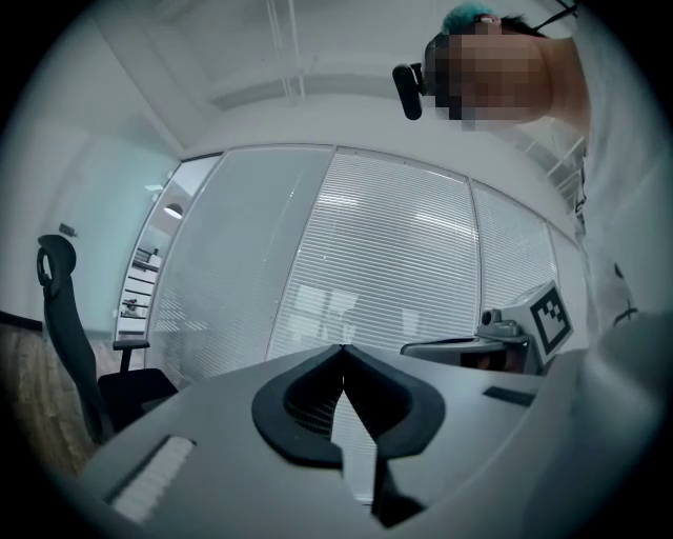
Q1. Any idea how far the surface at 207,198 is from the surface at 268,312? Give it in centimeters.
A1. 115.2 centimeters

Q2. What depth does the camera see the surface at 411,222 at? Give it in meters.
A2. 0.895 meters

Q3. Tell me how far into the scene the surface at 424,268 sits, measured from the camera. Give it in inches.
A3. 31.9 inches

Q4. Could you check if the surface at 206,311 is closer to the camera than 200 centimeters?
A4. Yes

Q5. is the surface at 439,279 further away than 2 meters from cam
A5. No

